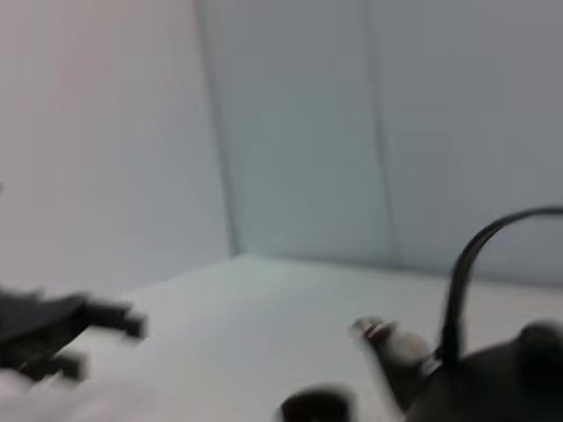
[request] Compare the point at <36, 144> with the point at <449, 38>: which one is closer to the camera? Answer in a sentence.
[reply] Out of the point at <36, 144> and the point at <449, 38>, closest to the camera is the point at <449, 38>.
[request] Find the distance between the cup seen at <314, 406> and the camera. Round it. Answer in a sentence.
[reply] The depth of the cup seen at <314, 406> is 15 inches.
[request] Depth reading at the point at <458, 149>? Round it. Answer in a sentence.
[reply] Measured from the camera, the point at <458, 149> is 25 inches away.
